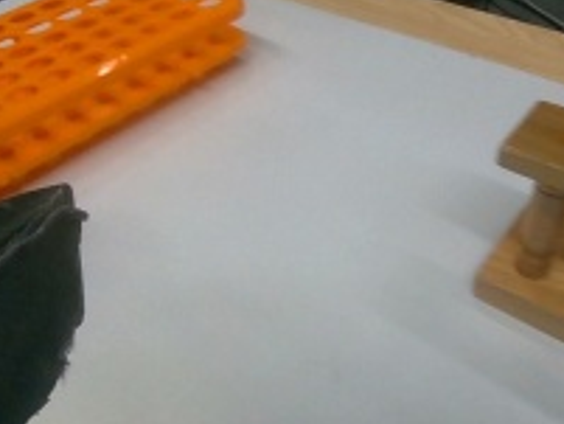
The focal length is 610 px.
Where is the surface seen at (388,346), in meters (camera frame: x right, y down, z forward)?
(0.045, 0.056, 0.256)

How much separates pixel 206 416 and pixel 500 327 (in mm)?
126

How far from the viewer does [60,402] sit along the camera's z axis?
0.835ft

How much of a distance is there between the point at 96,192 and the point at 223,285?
4.15 inches

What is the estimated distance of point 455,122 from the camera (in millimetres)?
357

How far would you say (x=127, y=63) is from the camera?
0.36 m

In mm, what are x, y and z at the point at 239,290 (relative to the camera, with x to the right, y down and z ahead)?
(-19, 36, 285)

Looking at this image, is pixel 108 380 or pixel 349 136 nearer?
pixel 108 380

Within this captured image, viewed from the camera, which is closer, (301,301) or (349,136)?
(301,301)

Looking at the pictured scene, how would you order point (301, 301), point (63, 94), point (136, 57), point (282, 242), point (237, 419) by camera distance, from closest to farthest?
point (237, 419) → point (301, 301) → point (282, 242) → point (63, 94) → point (136, 57)

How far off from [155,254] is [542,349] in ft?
0.60

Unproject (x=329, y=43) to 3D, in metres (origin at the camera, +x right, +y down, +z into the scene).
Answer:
(0.035, -0.123, 0.438)

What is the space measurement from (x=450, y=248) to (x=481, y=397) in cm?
7.6

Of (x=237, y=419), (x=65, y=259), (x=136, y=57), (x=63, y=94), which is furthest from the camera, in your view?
(x=136, y=57)

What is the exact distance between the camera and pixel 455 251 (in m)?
0.29

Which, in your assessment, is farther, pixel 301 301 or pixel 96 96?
pixel 96 96

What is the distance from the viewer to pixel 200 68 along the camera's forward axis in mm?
399

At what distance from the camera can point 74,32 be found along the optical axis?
0.39 m

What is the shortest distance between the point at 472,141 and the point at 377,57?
10.9 cm

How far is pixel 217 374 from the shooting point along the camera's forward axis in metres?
0.26

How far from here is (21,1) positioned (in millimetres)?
549

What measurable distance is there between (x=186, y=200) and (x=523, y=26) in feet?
1.02

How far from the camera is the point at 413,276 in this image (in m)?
0.28
